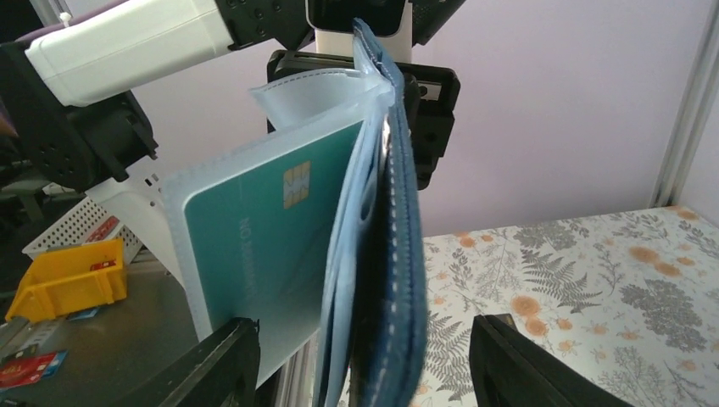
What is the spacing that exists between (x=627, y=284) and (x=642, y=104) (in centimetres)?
32.2

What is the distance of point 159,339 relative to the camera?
2.000ft

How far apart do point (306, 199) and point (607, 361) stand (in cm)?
53.7

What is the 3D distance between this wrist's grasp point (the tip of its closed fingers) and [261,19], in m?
0.22

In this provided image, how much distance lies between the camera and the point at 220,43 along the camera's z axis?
260 mm

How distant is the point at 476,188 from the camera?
2.382 feet

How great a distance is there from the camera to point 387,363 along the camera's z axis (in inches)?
2.43

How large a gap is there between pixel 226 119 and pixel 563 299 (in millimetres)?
639

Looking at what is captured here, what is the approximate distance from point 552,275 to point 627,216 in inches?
9.36

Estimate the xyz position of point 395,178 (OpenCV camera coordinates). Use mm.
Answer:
(7, -5, 71)

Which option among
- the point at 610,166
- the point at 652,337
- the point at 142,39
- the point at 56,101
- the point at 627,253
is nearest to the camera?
the point at 142,39

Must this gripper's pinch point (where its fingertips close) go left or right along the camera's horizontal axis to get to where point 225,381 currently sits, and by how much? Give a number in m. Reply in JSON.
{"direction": "left", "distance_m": 0.031}

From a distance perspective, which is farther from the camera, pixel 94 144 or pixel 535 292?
pixel 535 292

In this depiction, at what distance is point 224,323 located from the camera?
9.0cm

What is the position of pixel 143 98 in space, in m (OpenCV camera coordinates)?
(-0.384, -0.191, 0.637)

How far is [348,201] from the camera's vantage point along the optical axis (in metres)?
0.07

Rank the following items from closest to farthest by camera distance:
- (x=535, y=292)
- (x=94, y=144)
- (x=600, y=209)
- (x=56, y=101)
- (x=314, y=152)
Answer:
(x=314, y=152) < (x=56, y=101) < (x=94, y=144) < (x=535, y=292) < (x=600, y=209)

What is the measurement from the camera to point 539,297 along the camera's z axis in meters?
0.57

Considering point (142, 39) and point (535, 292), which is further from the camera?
point (535, 292)

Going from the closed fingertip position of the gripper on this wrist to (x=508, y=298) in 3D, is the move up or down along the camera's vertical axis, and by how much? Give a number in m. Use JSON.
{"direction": "down", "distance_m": 0.111}

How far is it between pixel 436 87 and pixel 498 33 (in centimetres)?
47.5

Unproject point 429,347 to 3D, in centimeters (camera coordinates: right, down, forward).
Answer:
(9.8, 20.2, 52.3)

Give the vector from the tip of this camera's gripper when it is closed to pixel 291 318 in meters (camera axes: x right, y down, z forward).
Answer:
(-0.023, 0.000, 0.016)

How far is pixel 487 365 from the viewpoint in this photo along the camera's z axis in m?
0.09

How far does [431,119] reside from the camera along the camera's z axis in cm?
20.3

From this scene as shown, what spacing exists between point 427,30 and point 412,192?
0.679 ft
